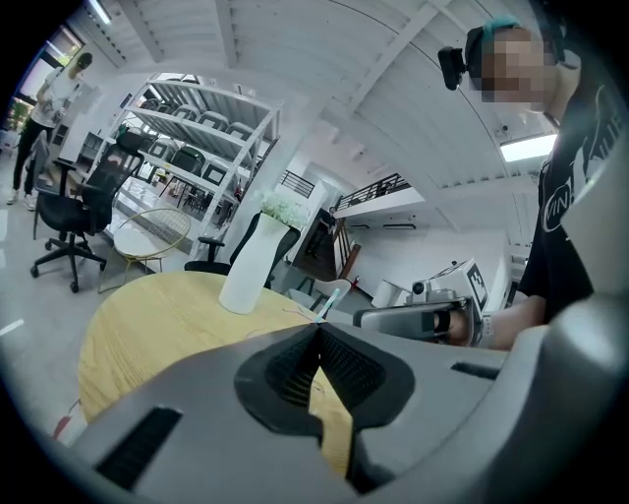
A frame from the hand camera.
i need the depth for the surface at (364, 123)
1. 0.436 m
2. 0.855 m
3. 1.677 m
3
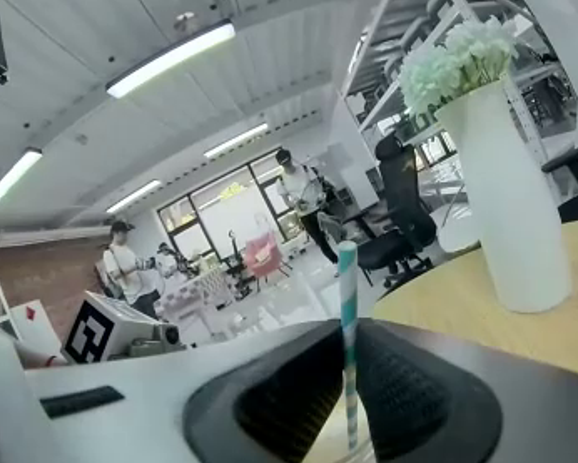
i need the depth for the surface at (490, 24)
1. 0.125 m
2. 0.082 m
1
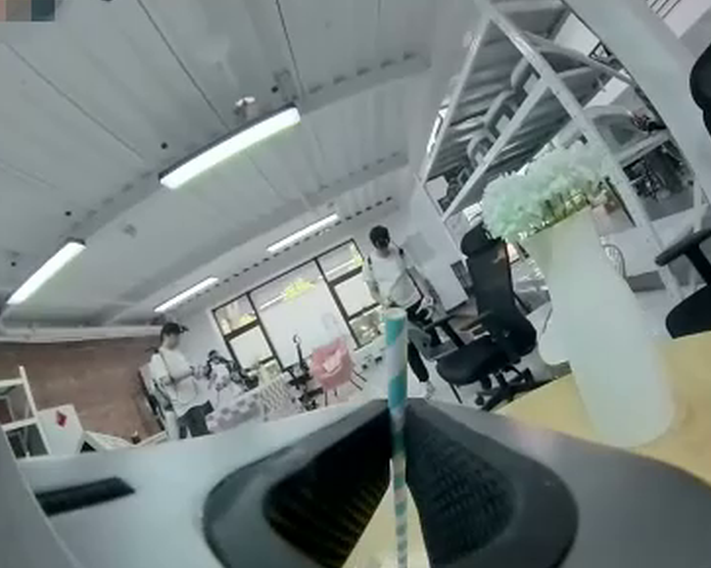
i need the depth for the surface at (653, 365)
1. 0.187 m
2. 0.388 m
1
